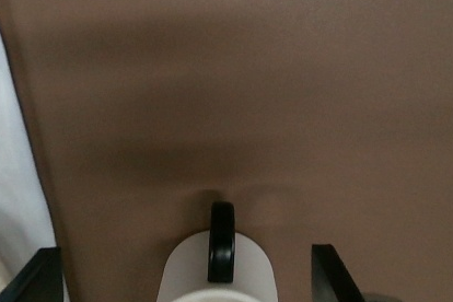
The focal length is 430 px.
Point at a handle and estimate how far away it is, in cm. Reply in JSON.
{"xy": [220, 258], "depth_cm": 26.7}
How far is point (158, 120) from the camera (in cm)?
32.2
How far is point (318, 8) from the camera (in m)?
0.30
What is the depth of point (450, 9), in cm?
30.0
